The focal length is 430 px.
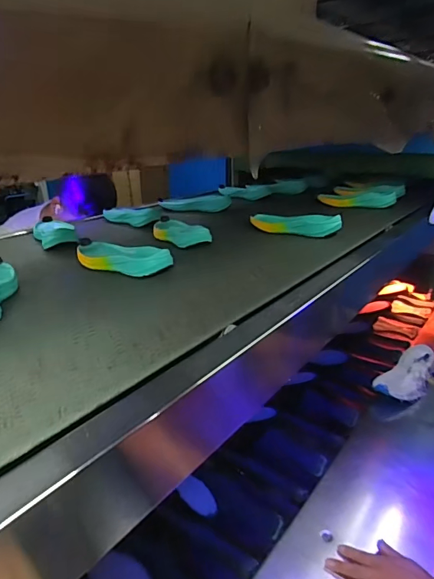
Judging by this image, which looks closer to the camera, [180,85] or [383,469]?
[180,85]

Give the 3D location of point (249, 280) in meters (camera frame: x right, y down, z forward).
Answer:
(0.053, -0.014, 0.696)

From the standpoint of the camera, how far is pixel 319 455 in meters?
0.944

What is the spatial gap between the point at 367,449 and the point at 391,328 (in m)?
0.734

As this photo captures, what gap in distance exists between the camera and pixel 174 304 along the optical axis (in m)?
0.604

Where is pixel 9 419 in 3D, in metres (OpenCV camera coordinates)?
(-0.182, 0.114, 0.373)

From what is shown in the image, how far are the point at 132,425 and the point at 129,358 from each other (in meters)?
0.124

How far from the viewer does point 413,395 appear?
103.4 centimetres

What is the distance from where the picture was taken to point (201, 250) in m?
0.863

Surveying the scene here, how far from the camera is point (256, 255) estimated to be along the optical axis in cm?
83.8

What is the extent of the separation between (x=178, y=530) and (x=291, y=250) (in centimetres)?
56.0

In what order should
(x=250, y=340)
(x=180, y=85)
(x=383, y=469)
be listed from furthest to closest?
(x=383, y=469) > (x=250, y=340) > (x=180, y=85)

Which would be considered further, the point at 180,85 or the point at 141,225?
the point at 141,225

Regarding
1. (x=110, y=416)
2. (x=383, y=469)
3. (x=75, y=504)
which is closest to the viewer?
(x=110, y=416)

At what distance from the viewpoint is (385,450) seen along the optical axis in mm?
942

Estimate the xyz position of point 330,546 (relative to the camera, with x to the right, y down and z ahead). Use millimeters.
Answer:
(188, 425, 705)

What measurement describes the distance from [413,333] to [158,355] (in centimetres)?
130.3

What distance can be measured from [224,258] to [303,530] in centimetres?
50.5

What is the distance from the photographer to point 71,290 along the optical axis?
0.667 metres

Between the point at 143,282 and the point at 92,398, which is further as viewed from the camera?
the point at 143,282

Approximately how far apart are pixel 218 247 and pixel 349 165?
35.36 inches

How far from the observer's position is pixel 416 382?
3.473 feet

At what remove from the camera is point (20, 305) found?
0.617 meters
